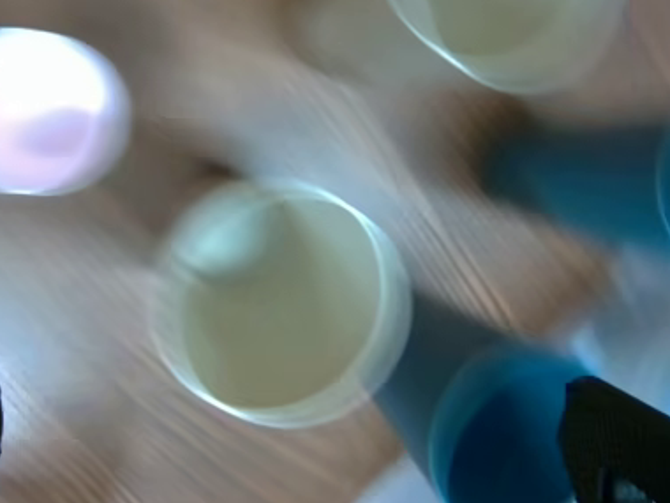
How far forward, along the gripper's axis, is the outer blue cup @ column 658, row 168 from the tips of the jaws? The outer blue cup @ column 658, row 168 is 17.1 centimeters ahead.
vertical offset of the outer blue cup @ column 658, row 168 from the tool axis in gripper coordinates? You'd move 3.3 centimeters down.
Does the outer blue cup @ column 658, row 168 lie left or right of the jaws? Right!
